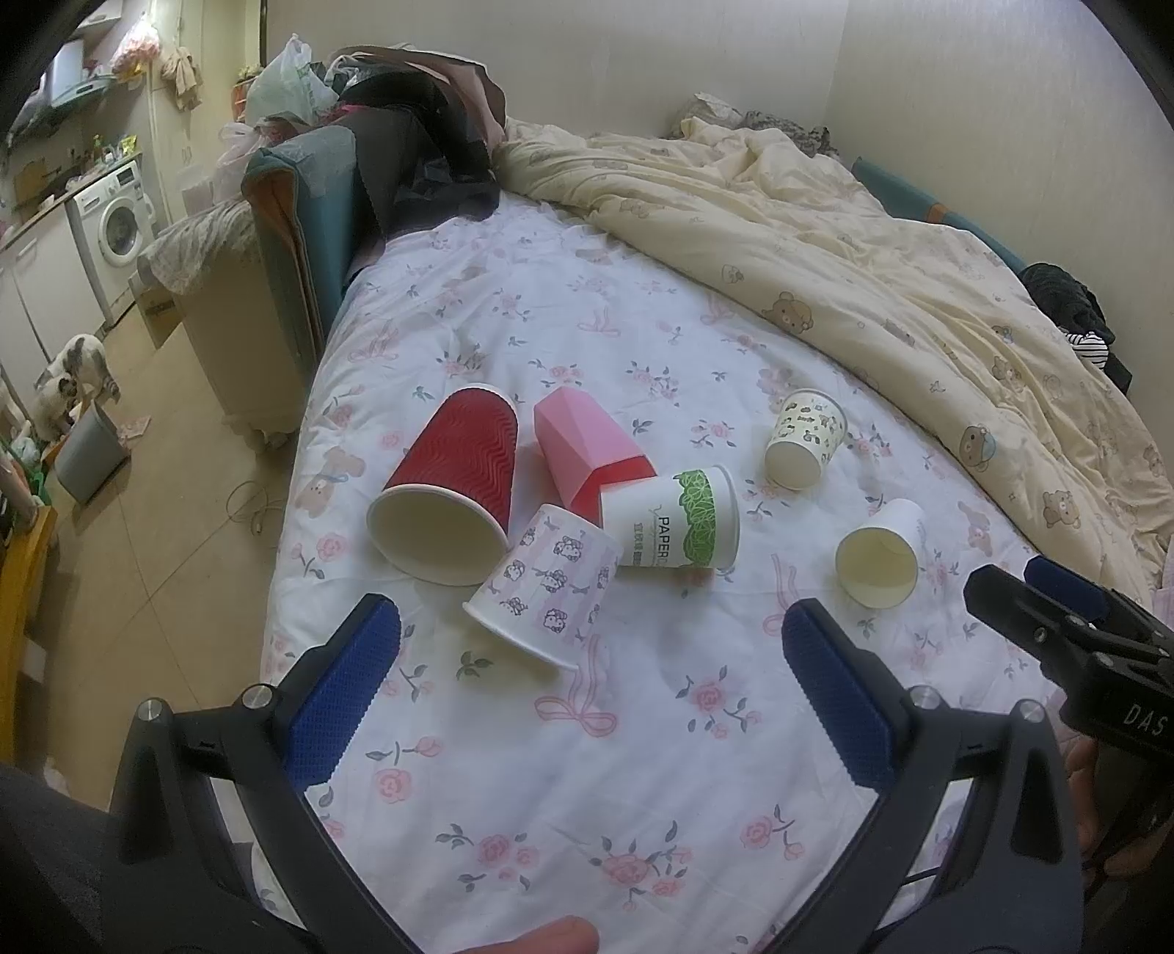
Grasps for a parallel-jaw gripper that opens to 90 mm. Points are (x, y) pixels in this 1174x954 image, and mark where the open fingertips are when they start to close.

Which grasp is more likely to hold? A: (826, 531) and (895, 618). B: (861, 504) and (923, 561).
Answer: B

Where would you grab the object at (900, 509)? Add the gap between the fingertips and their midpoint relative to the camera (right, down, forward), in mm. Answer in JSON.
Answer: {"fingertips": [[856, 503], [922, 577]], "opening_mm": 85, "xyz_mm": [240, 55, 302]}

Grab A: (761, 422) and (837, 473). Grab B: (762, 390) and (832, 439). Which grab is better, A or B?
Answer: A

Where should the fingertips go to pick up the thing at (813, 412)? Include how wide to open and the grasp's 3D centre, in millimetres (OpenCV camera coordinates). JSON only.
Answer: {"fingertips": [[766, 416], [842, 464]], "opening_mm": 83, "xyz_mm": [193, -28, 373]}

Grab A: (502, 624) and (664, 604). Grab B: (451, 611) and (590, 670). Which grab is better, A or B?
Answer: B

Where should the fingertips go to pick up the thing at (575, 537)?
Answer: [[476, 567], [620, 605]]

